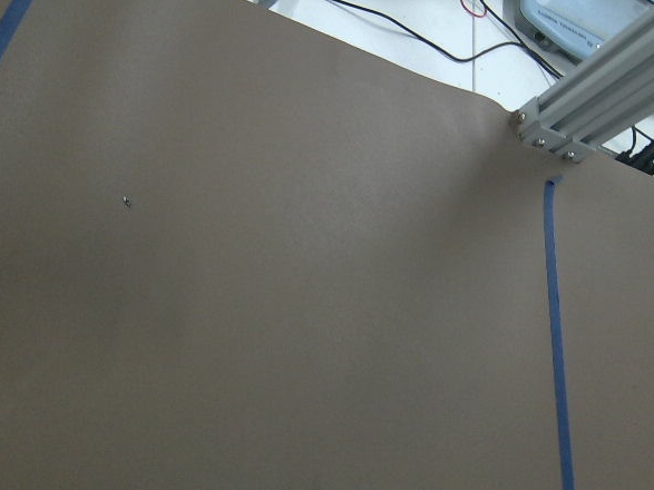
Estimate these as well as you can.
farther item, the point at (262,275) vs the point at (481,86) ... point at (481,86)
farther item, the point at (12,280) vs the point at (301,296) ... point at (301,296)
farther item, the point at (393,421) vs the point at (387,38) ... point at (387,38)
